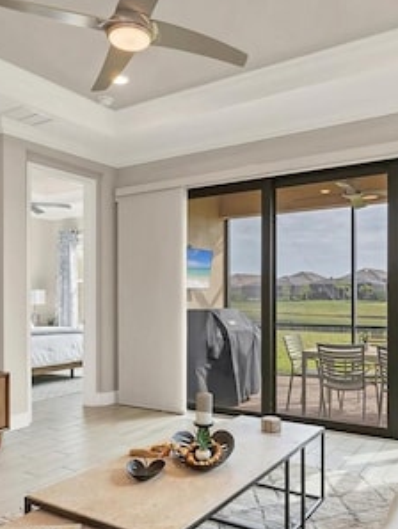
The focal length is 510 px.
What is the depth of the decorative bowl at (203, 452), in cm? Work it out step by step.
Opposite edges: (170, 451), (234, 447)
Physical span ~ 29.3 cm
Apparent span = sqrt((234 - 170)**2 + (451 - 447)**2) = 64 px
Depth = focal length * physical span / apparent span = 510 * 29.3 / 64 = 233.5 cm
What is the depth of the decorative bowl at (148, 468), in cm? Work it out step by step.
Opposite edges: (126, 467), (164, 467)
Physical span ~ 15.9 cm
Apparent span = 164 - 126 = 38 px
Depth = focal length * physical span / apparent span = 510 * 15.9 / 38 = 213.4 cm
